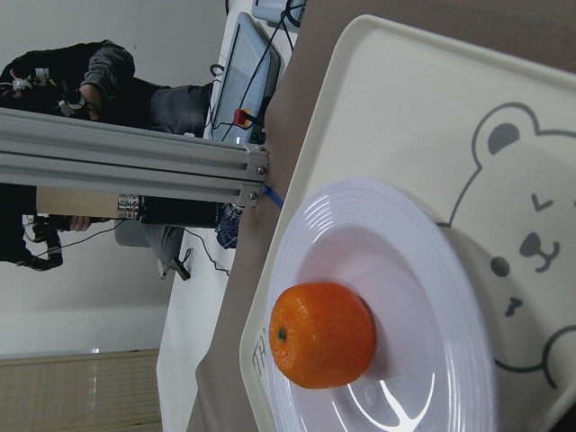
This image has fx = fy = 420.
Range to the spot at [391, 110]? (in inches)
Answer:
Approx. 11.1 in
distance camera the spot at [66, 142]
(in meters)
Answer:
Approx. 0.382 m
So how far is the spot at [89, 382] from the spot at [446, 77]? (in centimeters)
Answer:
Approx. 229.5 cm
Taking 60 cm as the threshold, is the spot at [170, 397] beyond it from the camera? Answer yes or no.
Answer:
Yes
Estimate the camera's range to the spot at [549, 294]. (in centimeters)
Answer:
Approx. 17.7 cm
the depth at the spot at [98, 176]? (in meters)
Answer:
Approx. 0.408 m
